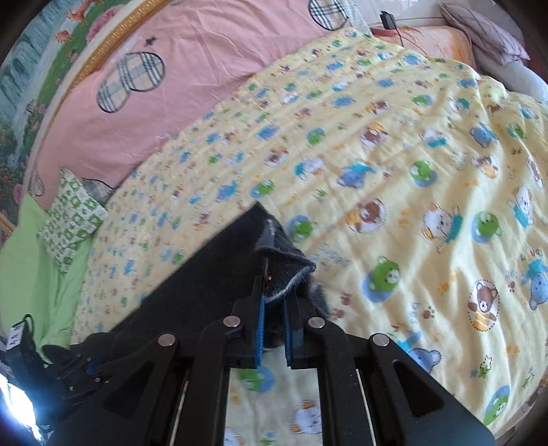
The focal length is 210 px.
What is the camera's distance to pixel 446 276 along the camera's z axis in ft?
0.286

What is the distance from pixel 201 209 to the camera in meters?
0.269

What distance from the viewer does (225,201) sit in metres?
0.249

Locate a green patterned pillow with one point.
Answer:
[70,219]

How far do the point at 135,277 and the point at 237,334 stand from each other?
34.1 cm

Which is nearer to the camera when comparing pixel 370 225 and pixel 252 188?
pixel 370 225

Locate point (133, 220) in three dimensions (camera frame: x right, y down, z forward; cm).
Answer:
(-32.1, -1.3, 41.2)

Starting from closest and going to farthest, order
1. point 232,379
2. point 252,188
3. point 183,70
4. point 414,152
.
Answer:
point 232,379 → point 414,152 → point 252,188 → point 183,70

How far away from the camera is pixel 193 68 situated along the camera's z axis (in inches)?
15.19

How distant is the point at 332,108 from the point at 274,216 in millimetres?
172

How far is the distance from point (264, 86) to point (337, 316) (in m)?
0.440

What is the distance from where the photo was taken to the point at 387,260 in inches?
4.58

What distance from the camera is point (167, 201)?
34.8 centimetres

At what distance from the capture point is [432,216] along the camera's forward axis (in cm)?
11.1

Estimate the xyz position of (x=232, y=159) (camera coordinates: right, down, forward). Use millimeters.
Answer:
(-57, -97, 290)

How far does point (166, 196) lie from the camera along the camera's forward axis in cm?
35.9

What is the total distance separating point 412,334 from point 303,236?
0.110 metres
